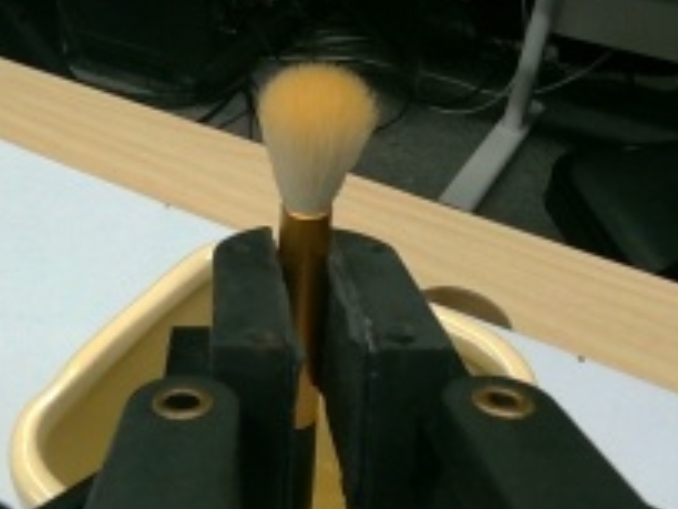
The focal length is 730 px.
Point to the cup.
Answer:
(98, 420)

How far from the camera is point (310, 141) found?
0.297 ft

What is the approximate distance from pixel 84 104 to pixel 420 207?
23.5 centimetres

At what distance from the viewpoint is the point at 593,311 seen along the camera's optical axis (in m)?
0.354

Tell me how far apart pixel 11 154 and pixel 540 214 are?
1.216 meters

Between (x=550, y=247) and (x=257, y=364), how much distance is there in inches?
13.13

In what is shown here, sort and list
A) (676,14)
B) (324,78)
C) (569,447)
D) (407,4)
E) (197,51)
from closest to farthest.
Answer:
1. (569,447)
2. (324,78)
3. (676,14)
4. (197,51)
5. (407,4)

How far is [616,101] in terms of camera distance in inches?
72.25

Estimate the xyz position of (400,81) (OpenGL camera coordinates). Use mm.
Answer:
(147, 434, -1844)

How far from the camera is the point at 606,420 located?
281 millimetres

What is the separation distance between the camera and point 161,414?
0.224 feet

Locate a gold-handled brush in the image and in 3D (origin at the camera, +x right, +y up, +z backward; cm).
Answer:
(310, 171), at (-0.4, 1.1, -9.2)

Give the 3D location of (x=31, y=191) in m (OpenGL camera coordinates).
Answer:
(-0.160, 0.033, -0.357)

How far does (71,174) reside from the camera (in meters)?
0.371

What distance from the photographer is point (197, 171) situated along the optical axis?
413mm

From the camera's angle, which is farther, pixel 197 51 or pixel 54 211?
pixel 197 51

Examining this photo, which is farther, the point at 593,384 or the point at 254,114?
the point at 254,114

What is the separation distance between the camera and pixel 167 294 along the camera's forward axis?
0.157m

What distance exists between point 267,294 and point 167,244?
0.843 ft
